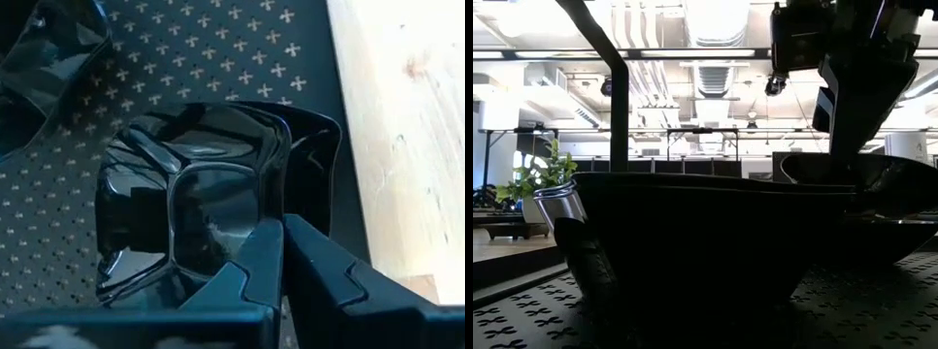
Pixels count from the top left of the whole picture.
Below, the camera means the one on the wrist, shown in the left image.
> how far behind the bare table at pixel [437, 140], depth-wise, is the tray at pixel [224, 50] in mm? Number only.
27
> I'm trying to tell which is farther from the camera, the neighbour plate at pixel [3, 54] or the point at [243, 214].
neighbour plate at pixel [3, 54]
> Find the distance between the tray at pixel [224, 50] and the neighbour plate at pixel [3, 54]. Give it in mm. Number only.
125
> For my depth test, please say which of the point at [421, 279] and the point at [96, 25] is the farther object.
point at [96, 25]
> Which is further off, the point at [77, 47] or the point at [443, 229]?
point at [77, 47]
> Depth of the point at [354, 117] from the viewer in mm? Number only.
161
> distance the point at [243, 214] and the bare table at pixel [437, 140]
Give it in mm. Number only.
90
